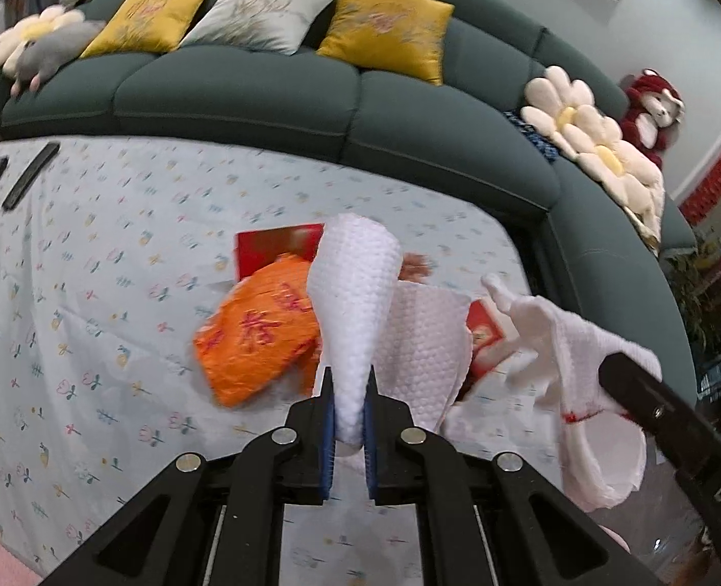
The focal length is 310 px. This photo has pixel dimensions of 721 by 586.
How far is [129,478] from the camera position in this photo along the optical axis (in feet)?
0.545

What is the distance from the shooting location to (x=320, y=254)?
135 millimetres

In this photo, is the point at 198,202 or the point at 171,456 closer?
the point at 171,456

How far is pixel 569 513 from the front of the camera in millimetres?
42

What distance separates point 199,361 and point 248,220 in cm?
17.8

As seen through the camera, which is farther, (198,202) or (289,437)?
(198,202)

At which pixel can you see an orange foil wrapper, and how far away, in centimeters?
[258, 340], 23.1 centimeters

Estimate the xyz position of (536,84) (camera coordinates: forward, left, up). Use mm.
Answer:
(969, -764, 886)

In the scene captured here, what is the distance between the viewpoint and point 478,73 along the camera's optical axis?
38.65 inches

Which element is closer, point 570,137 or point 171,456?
point 171,456

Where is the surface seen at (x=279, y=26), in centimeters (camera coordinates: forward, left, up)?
(70.1, 24.5, 84.1)

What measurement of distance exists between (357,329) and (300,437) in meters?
0.045

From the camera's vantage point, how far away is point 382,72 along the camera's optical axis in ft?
2.850

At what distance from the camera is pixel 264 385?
23.1 cm

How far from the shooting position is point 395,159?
2.524 ft

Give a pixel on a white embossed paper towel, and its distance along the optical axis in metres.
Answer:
(355, 289), 0.119 metres

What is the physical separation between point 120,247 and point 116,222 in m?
0.043

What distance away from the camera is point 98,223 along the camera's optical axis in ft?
0.888

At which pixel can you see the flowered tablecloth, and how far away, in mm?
[92,319], 219 mm

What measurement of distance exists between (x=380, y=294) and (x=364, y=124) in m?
0.734

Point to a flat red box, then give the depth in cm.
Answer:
[268, 247], 28.3 cm
